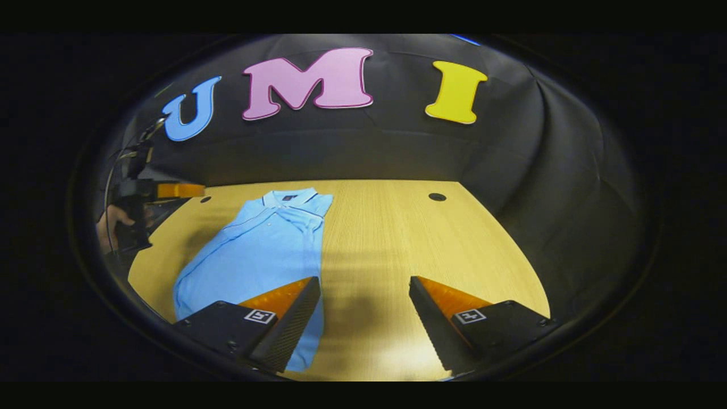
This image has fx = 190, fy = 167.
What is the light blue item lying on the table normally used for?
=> It is a shirt, normally worn on the upper body as clothing.
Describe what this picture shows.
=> A fisheye view from a gripper shows a light blue collared shirt lying on a wooden table, with a black cloth backdrop carrying the colorful letters U, M and I, and another gripper at the left.
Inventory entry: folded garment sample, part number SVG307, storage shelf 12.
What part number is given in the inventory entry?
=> The part number given is SVG307.
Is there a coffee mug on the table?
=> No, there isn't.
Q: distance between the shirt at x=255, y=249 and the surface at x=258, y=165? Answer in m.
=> ~0.402 m
